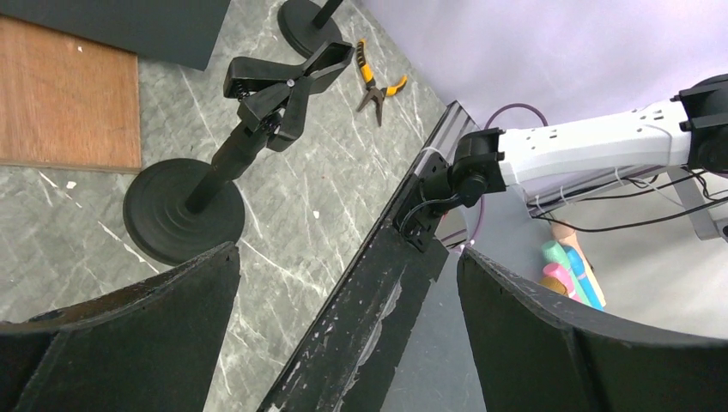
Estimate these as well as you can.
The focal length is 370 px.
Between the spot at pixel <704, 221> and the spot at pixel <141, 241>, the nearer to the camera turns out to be the spot at pixel <141, 241>.
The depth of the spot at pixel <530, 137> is 46 centimeters.
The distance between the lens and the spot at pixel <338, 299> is 44 centimeters.
